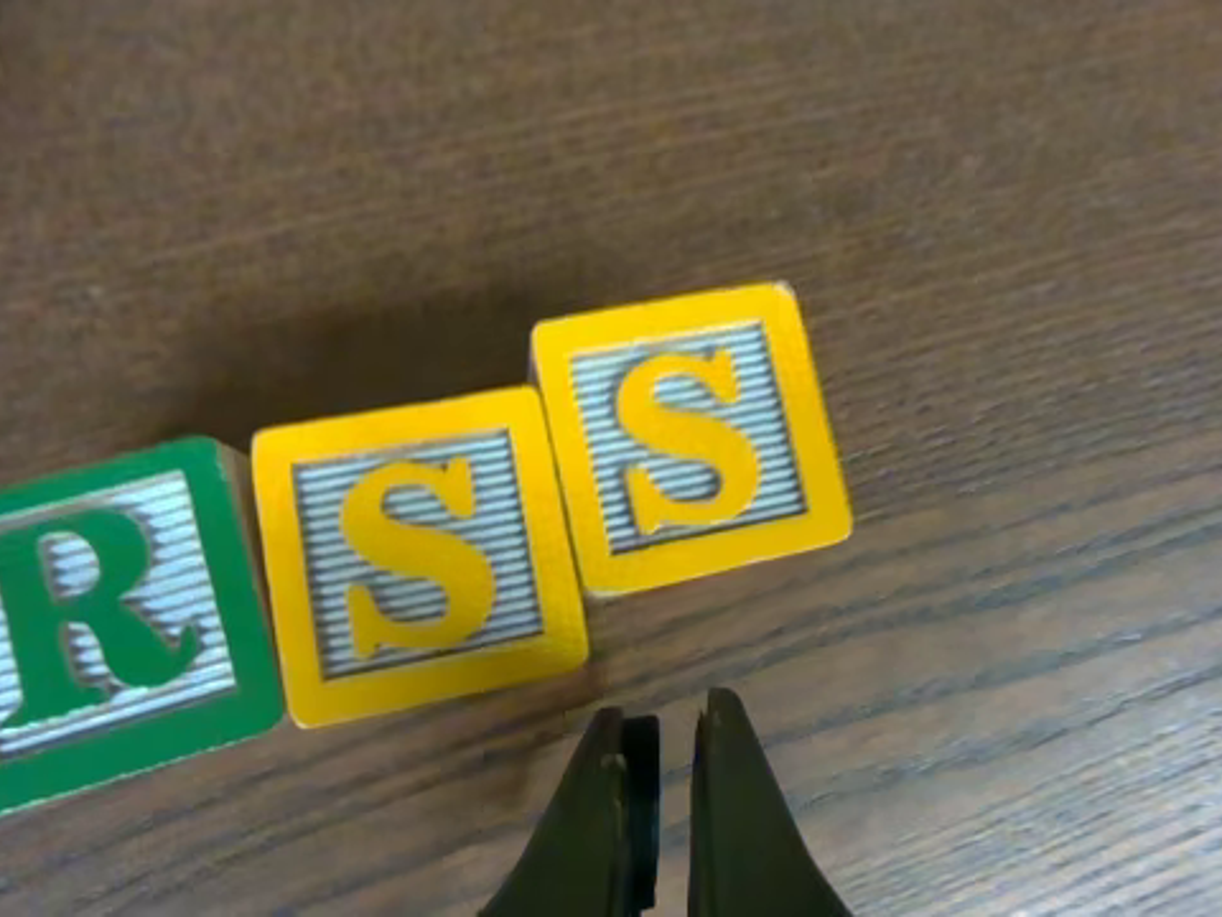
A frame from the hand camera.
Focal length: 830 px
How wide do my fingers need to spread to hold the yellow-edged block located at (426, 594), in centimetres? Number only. 2.9
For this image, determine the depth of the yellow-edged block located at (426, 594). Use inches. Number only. 3.3
